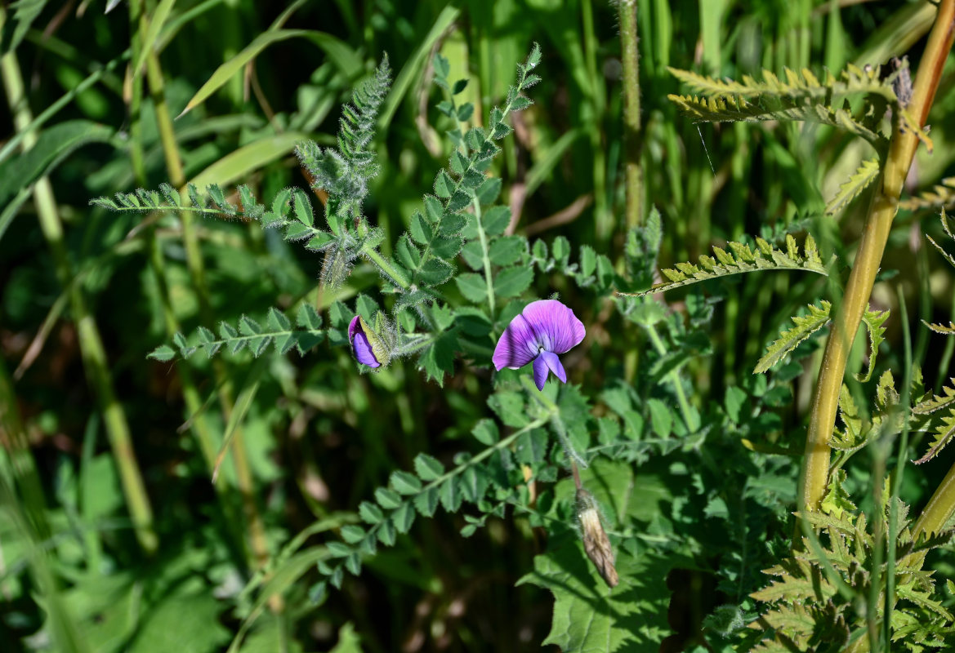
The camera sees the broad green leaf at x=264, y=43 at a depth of 14.8 inches.
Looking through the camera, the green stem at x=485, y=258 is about 13.8 inches away.
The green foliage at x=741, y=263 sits 11.1 inches from the camera.
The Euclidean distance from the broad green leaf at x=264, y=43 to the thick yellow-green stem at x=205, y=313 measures 3.9 inches.
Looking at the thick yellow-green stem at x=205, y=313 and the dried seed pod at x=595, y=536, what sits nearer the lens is the dried seed pod.
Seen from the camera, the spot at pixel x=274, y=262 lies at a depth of 18.7 inches.
